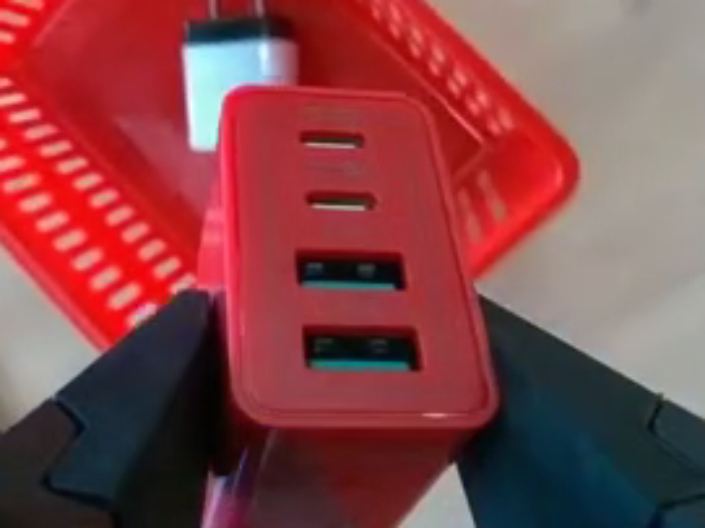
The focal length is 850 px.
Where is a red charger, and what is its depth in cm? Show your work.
Pixel: (362, 396)
Endpoints: (225, 331), (482, 331)
Apparent size = 482 − 225 = 257 px
Real size ≈ 2.7 cm
Distance from the camera = focal length × real size / apparent size = 850 × 2.7 / 257 = 8.9 cm
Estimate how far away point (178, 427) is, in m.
0.080
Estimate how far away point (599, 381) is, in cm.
7.8
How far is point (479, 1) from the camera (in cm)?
22.8
